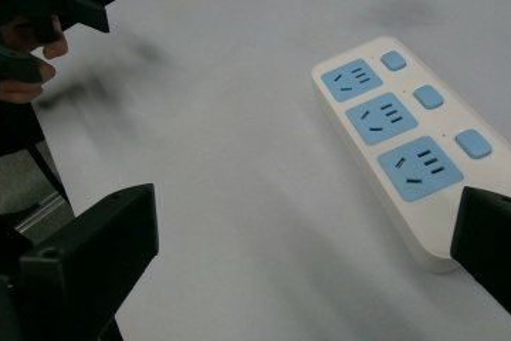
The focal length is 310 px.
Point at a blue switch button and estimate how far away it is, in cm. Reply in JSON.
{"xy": [474, 144], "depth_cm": 16.4}
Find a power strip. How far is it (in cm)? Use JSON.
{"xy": [426, 148], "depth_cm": 17.3}
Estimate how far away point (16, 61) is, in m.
0.230
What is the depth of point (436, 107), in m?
0.186
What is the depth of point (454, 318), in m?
0.153
